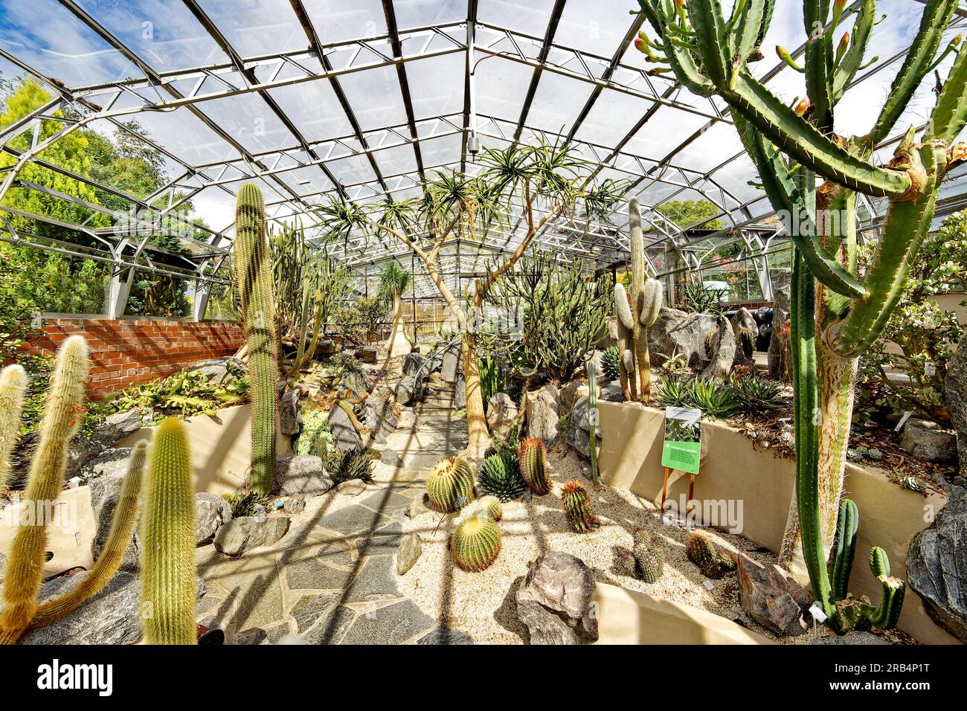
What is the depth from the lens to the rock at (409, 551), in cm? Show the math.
Edges: (412, 533), (402, 575)
Real span parallel to the image plane ~ 39.2 cm
Apparent span = sqrt((412 - 402)**2 + (575 - 533)**2) = 43 px
Focal length ~ 340 px
Depth = focal length * real span / apparent span = 340 * 39.2 / 43 = 310.0 cm
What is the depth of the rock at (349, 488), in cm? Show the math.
Edges: (337, 490), (367, 484)
Real span parallel to the image plane ~ 40.0 cm
Apparent span = sqrt((367 - 337)**2 + (490 - 484)**2) = 31 px
Depth = focal length * real span / apparent span = 340 * 40.0 / 31 = 438.7 cm
